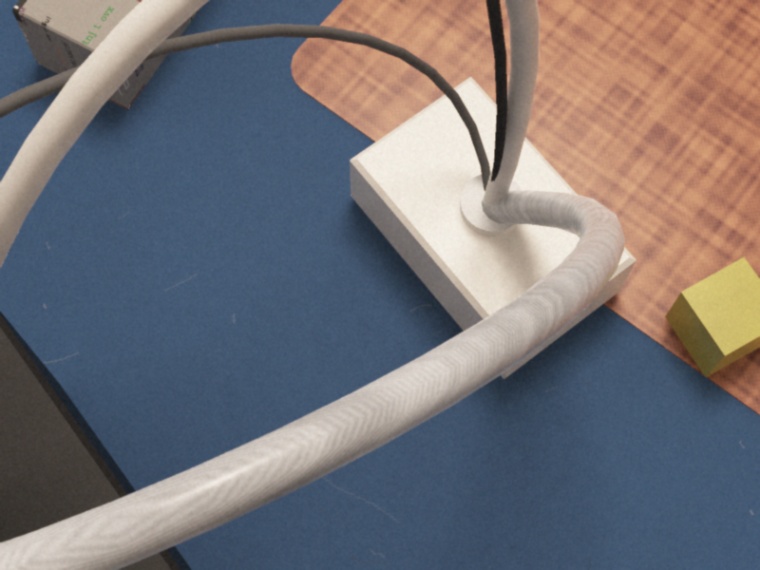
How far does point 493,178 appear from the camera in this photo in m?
0.427

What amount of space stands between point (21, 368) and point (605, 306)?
0.221 metres

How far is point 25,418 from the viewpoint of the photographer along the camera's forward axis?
36.0cm

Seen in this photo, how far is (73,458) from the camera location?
35.6 centimetres

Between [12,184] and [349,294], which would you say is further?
[349,294]

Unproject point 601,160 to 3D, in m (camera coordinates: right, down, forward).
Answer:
(0.087, -0.049, 0.503)

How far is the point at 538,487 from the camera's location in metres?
0.458

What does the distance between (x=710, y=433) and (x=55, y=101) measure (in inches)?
11.91

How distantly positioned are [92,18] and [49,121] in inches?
9.93

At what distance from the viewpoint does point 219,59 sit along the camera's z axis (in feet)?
1.701

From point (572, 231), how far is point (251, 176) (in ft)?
0.522

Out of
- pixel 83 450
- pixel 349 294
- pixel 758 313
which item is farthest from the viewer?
pixel 349 294

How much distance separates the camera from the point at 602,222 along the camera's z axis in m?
0.340

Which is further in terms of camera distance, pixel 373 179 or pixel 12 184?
pixel 373 179

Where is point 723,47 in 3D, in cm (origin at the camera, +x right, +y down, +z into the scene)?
(13.9, -9.6, 52.1)

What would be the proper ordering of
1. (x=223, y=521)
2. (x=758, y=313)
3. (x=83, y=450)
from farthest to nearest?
(x=758, y=313) → (x=83, y=450) → (x=223, y=521)

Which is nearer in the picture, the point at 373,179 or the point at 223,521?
the point at 223,521

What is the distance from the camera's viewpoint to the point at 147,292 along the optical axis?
19.03 inches

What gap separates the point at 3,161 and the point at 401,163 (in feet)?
0.524

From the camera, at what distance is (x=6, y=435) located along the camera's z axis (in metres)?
0.358

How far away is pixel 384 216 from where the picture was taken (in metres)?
0.472

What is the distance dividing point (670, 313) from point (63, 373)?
0.737 feet

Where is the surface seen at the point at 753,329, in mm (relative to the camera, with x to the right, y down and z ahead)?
(131, 15, 450)
